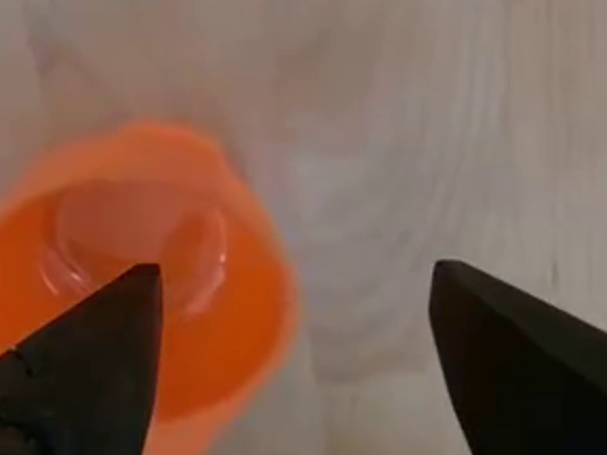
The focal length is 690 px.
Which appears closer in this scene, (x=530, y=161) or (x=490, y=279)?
(x=490, y=279)

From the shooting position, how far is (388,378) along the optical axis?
17.8 centimetres

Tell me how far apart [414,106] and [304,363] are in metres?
0.068

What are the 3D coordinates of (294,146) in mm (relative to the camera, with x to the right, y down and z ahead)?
(-2, -17, 144)

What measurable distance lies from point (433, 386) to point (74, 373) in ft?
0.423

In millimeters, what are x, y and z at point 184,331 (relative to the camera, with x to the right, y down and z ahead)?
(-25, 21, 141)

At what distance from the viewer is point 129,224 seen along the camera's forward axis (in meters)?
0.136

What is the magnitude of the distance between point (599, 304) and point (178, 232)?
10.9 cm

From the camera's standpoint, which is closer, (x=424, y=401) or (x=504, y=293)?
(x=504, y=293)

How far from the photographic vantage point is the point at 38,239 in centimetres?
13.3

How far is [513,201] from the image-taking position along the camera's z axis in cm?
16.1

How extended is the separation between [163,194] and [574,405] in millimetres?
86

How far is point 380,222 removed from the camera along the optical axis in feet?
0.514

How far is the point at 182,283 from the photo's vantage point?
14.2cm

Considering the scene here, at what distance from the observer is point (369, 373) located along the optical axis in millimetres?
176

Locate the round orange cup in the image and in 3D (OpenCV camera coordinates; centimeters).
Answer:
[222, 342], at (-1.7, 2.3, 13.8)

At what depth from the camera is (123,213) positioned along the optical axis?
135 mm

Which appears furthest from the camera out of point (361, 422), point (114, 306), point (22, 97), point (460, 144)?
point (361, 422)
